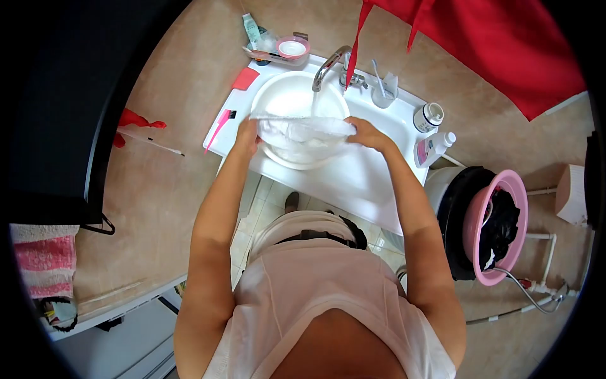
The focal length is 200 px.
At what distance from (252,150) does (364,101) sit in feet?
1.508

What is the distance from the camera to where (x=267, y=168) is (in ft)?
2.128

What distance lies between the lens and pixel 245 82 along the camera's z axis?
2.184 ft

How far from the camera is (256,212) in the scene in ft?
4.568

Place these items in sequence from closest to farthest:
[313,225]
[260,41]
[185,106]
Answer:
[313,225]
[185,106]
[260,41]

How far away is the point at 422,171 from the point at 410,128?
16.4cm

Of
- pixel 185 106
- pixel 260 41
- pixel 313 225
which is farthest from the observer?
pixel 260 41

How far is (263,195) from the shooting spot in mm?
1403

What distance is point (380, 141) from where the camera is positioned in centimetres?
42.7

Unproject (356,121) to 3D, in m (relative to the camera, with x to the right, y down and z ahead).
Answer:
(0.143, -0.178, 0.480)

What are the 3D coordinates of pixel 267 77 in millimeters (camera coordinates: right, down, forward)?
(-138, -435, 663)

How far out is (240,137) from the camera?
42.6 cm

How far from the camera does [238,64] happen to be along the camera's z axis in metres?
0.617

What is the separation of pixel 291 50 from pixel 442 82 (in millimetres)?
528

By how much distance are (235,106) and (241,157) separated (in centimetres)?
37.3

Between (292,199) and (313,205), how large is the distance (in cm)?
17.1

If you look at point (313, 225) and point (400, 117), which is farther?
point (400, 117)

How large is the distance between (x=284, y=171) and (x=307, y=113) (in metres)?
0.266

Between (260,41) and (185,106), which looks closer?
(185,106)

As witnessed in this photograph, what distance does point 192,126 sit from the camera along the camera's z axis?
1.853 ft

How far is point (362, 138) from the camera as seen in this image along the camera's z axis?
462mm

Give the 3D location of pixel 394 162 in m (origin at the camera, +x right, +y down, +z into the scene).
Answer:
(0.200, -0.056, 0.391)
